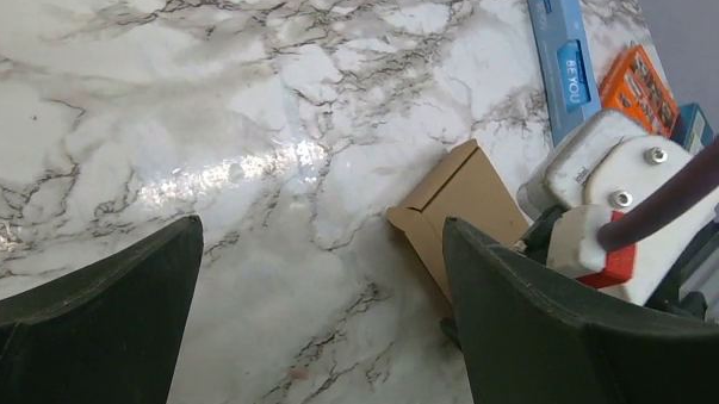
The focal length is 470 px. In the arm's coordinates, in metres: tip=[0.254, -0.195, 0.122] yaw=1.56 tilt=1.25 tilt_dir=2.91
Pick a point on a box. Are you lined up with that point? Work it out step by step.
Box: pixel (553, 6)
Going straight down, the gripper lands at: (211, 263)
Error right in the image ≈ 0.297 m
Error up in the image ≈ 0.255 m
Image right, in the arm's axes = (cos(yaw), sin(yaw)) = (cos(1.56), sin(1.56)) = (0.011, 1.000)
Image up, in the arm's axes = (-sin(yaw), cos(yaw)) = (-1.000, 0.011)
Move = error right * image right + error up * image up = 0.297 * (0.011, 1.000) + 0.255 * (-1.000, 0.011) = (-0.252, 0.300) m
Goal = tip + move = (0.254, -0.195) + (-0.252, 0.300) = (0.002, 0.105) m
Length of the move = sqrt((-0.252)^2 + 0.300^2) = 0.392 m
Lined up (within 0.02 m)? 0.392 >= 0.02, so no
